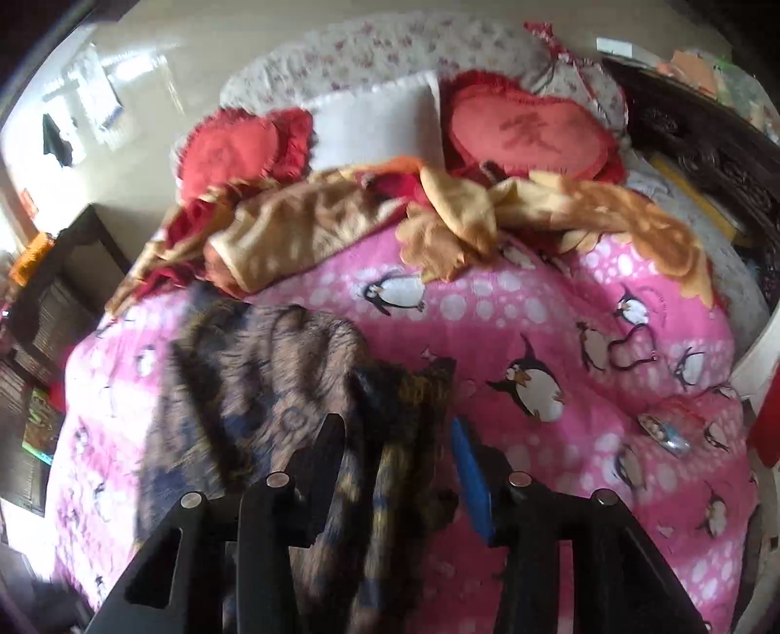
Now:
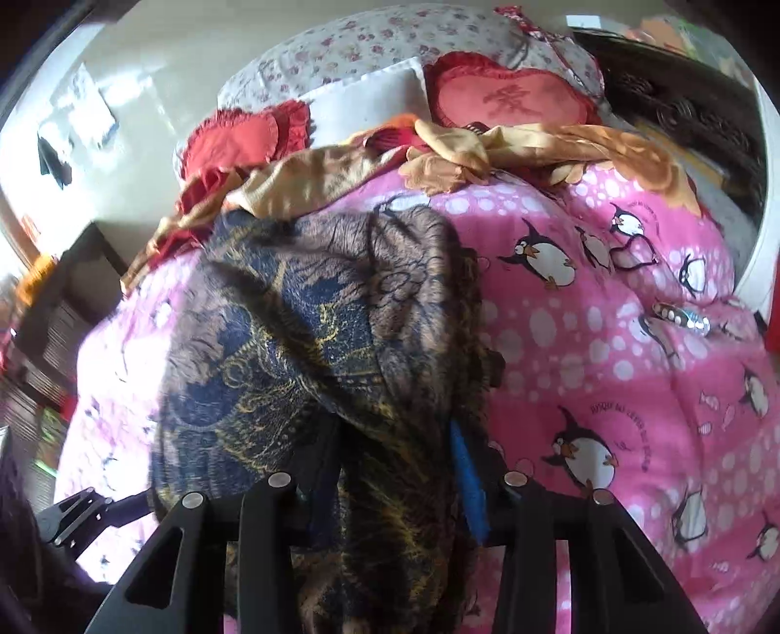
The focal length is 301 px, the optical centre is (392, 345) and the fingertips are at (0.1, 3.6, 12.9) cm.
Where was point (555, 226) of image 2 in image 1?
[555, 344]
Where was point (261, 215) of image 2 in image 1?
[241, 277]
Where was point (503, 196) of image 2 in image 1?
[506, 296]
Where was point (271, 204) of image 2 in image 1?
[254, 263]
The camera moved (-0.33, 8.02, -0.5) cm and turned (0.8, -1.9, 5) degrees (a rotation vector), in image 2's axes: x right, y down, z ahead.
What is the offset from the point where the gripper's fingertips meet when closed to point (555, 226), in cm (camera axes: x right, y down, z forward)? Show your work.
Match in image 1: (555, 344)
Lens distortion: too large to triangulate
Depth by eye ~ 18.8 cm
Right of the camera ~ 12.2 cm
Down from the camera ~ -8.9 cm
From the fingertips = (right, down, depth) - fingertips = (12.2, -8.9, 18.8) - (0.1, 3.6, 12.9) = (12.1, -12.5, 5.9) cm
Between the fingers? no
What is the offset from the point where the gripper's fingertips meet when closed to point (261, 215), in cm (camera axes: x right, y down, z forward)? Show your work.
Match in image 1: (241, 277)
Lens distortion: too large to triangulate
Depth by eye ~ 25.9 cm
Right of the camera ~ -13.1 cm
Down from the camera ~ -13.0 cm
From the fingertips = (right, down, depth) - fingertips = (-13.1, -13.0, 25.9) - (0.1, 3.6, 12.9) = (-13.2, -16.6, 13.0) cm
Between the fingers? no
